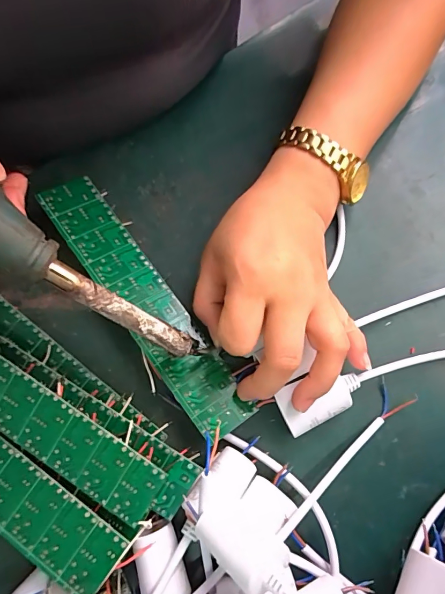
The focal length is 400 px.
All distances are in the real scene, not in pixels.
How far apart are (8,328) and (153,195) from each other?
0.448 ft

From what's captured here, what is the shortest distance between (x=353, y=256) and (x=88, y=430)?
21.0cm

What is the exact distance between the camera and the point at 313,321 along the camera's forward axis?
22.3 cm

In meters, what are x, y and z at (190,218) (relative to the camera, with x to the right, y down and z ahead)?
(-0.023, -0.056, 0.307)

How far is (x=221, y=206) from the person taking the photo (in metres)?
0.31

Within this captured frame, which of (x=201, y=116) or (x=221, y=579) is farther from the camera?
(x=201, y=116)

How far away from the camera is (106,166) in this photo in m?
0.32

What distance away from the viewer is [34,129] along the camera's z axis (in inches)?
11.34

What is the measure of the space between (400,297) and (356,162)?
0.10 m

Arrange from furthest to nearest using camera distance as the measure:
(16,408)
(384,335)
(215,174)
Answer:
(215,174) > (384,335) > (16,408)

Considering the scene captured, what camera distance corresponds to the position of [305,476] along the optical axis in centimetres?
24.8

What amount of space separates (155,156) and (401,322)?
0.22 meters

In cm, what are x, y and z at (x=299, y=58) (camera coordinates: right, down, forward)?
(6.2, -18.8, 34.3)

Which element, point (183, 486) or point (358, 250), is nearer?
point (183, 486)

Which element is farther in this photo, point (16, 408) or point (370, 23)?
point (370, 23)

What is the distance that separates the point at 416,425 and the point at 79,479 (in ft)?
0.70

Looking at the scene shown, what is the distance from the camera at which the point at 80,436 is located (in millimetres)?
215

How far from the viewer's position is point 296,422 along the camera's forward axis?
0.23 meters

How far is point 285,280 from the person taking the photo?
0.22 meters

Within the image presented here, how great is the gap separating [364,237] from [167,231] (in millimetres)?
144

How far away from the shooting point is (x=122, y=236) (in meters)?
0.29

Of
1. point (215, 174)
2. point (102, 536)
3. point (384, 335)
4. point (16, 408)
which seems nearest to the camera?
point (102, 536)

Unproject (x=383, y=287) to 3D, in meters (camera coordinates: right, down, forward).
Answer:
(0.116, -0.006, 0.285)
